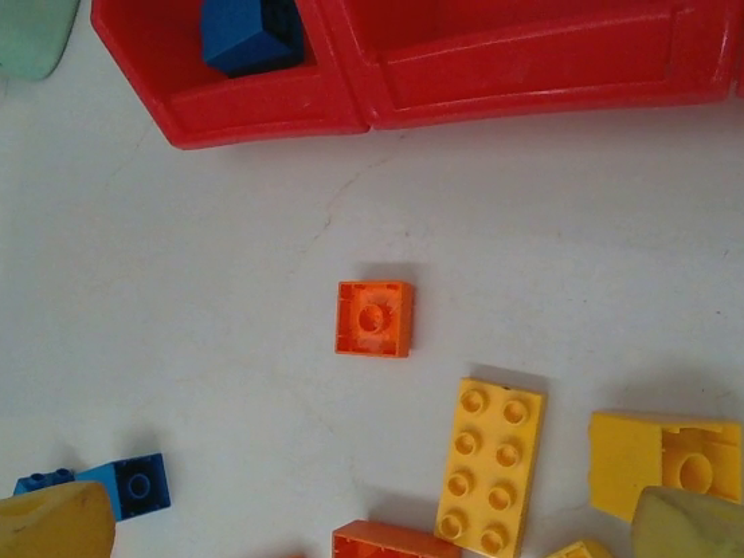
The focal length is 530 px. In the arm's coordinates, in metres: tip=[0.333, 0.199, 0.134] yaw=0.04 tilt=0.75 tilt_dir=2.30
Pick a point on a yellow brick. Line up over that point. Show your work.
Yellow brick: at (497, 419)
Spot straight below the gripper: (531, 440)
Offset right in the picture ≈ -0.013 m
Offset up in the picture ≈ 0.007 m
Picture right, in the arm's axes = (cos(yaw), sin(yaw)) = (cos(0.04), sin(0.04)) = (0.999, 0.040)
Picture up, in the arm's axes = (-sin(yaw), cos(yaw)) = (-0.040, 0.999)
Move = offset right · picture right + offset up · picture up = -0.013 · (0.999, 0.040) + 0.007 · (-0.040, 0.999) = (-0.013, 0.006) m
Target = tip + move = (0.333, 0.199) + (-0.013, 0.006) = (0.320, 0.205) m
Distance to move = √((-0.013)² + 0.006²) = 0.014 m
Lined up before moving (within 0.02 m)? 0.014 < 0.02, so yes
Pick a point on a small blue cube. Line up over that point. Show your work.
Small blue cube: at (253, 36)
Spot straight below the gripper: (531, 440)
Offset right in the picture ≈ -0.116 m
Offset up in the picture ≈ 0.177 m
Picture right, in the arm's axes = (cos(yaw), sin(yaw)) = (cos(0.04), sin(0.04)) = (0.999, 0.040)
Picture up, in the arm's axes = (-sin(yaw), cos(yaw)) = (-0.040, 0.999)
Move = offset right · picture right + offset up · picture up = -0.116 · (0.999, 0.040) + 0.177 · (-0.040, 0.999) = (-0.123, 0.172) m
Target = tip + move = (0.333, 0.199) + (-0.123, 0.172) = (0.210, 0.371) m
Distance to move = √((-0.123)² + 0.172²) = 0.211 m
Lined up before moving (within 0.02 m)? 0.211 ≥ 0.02, so no
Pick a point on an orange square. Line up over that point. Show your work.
Orange square: at (375, 309)
Spot straight below the gripper: (531, 440)
Offset right in the picture ≈ -0.064 m
Offset up in the picture ≈ 0.050 m
Picture right, in the arm's axes = (cos(yaw), sin(yaw)) = (cos(0.04), sin(0.04)) = (0.999, 0.040)
Picture up, in the arm's axes = (-sin(yaw), cos(yaw)) = (-0.040, 0.999)
Move = offset right · picture right + offset up · picture up = -0.064 · (0.999, 0.040) + 0.050 · (-0.040, 0.999) = (-0.066, 0.047) m
Target = tip + move = (0.333, 0.199) + (-0.066, 0.047) = (0.267, 0.246) m
Distance to move = √((-0.066)² + 0.047²) = 0.081 m
Lined up before moving (within 0.02 m)? 0.081 ≥ 0.02, so no
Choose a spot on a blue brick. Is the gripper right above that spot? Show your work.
Blue brick: at (136, 483)
Spot straight below the gripper: (531, 440)
Offset right in the picture ≈ -0.217 m
Offset up in the picture ≈ -0.039 m
Picture right, in the arm's axes = (cos(yaw), sin(yaw)) = (cos(0.04), sin(0.04)) = (0.999, 0.040)
Picture up, in the arm's axes = (-sin(yaw), cos(yaw)) = (-0.040, 0.999)
Move = offset right · picture right + offset up · picture up = -0.217 · (0.999, 0.040) + (-0.039) · (-0.040, 0.999) = (-0.215, -0.048) m
Target = tip + move = (0.333, 0.199) + (-0.215, -0.048) = (0.118, 0.151) m
Distance to move = √((-0.215)² + (-0.048)²) = 0.220 m
Lined up (within 0.02 m)? 0.220 ≥ 0.02, so no
